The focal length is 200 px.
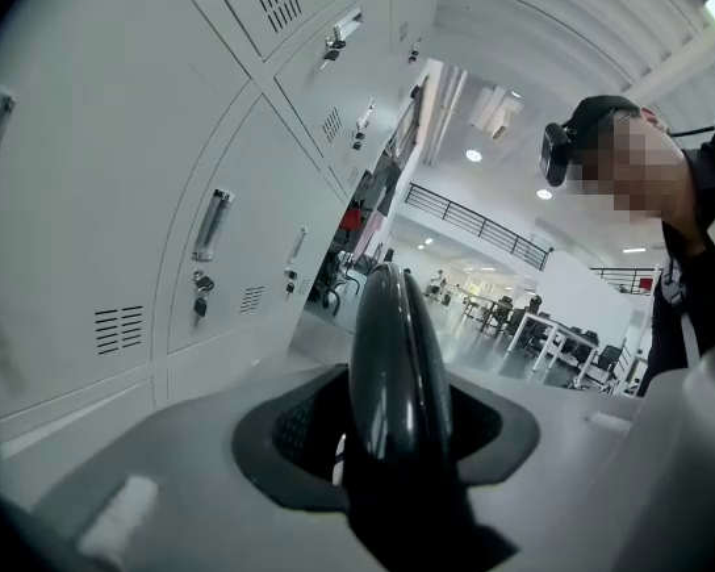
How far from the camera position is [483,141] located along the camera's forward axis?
4507mm

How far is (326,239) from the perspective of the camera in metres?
0.73

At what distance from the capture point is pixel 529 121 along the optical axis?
9.758 ft

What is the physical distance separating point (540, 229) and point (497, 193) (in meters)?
2.22

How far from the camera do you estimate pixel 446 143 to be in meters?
5.36

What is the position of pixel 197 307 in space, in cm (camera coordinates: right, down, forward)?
(-23.5, 3.5, 25.8)

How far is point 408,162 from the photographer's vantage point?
550.2cm

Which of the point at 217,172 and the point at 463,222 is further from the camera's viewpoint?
the point at 463,222

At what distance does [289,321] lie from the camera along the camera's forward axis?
2.422 feet

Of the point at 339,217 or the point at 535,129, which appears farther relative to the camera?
the point at 535,129

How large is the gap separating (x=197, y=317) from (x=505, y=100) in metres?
6.10

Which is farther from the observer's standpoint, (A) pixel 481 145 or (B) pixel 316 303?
(A) pixel 481 145

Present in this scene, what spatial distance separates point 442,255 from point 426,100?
15.186 ft

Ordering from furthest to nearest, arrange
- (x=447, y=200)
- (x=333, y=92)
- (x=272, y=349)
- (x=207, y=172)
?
(x=447, y=200) > (x=272, y=349) > (x=333, y=92) > (x=207, y=172)

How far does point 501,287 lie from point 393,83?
7207 millimetres

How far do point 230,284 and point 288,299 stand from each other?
296 millimetres

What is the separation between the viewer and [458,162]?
5849 mm

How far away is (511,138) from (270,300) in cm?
725.9

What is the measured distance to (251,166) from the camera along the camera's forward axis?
0.852 ft

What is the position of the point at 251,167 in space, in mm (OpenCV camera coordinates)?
(-167, -177, 261)

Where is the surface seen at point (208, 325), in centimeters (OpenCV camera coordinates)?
(-27.7, 7.7, 33.1)

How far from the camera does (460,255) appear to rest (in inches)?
238.82

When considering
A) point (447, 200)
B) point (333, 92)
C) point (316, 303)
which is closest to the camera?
point (333, 92)
